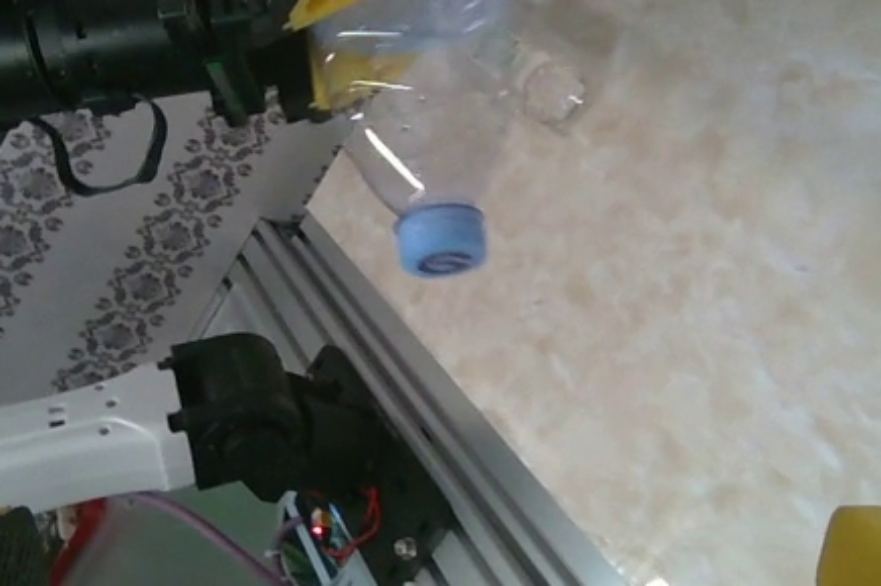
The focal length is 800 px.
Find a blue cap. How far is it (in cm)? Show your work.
Pixel: (441, 237)
Edge pixels: (399, 245), (486, 236)
Size in pixels = sqrt((486 - 399)^2 + (245 - 236)^2) = 87 px
Physical size ≈ 3.0 cm
Distance = focal length * physical size / size in pixels = 800 * 3.0 / 87 = 27.6 cm
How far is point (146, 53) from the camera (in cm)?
30.2
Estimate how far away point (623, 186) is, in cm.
47.7
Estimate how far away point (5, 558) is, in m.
0.086
